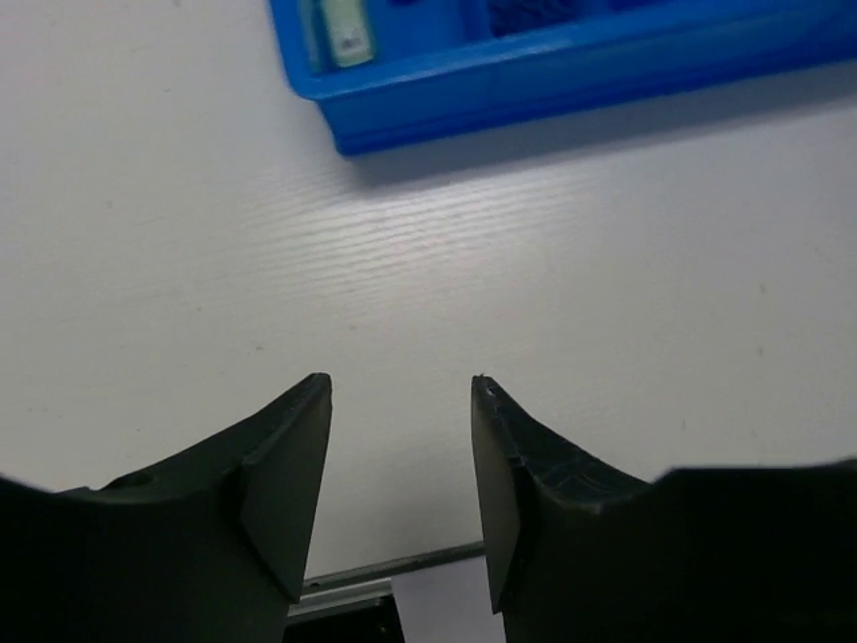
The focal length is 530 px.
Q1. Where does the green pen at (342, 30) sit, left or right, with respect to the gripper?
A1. Left.

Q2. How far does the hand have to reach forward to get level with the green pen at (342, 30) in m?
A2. 0.225 m.

